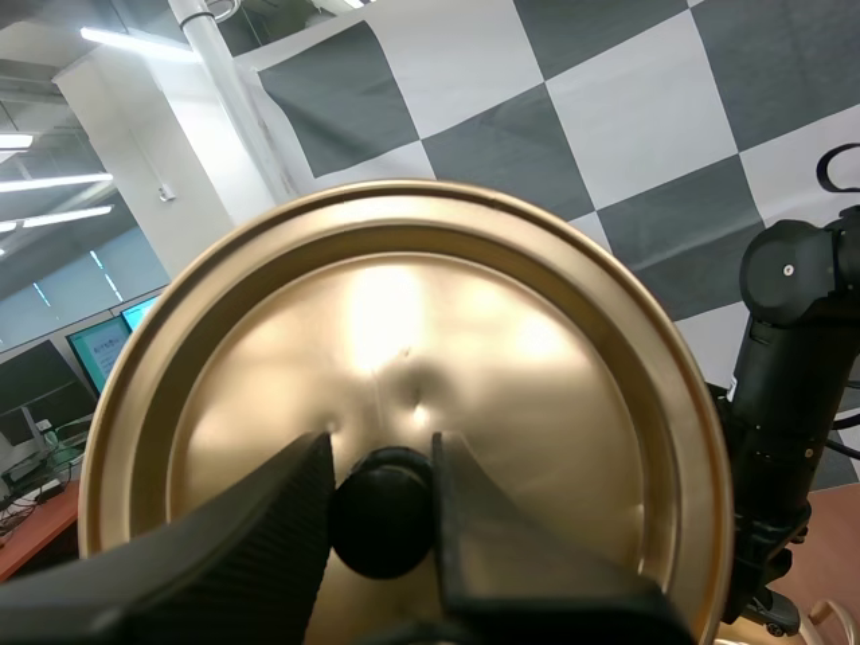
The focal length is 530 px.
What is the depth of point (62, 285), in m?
5.022
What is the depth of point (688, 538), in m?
0.134
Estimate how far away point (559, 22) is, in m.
0.567
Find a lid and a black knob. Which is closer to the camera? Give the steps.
Lid: at (380, 315), depth ≈ 15.7 cm
Black knob: at (380, 511), depth ≈ 11.6 cm
Compare the depths: 11.6 < 15.7
Answer: black knob
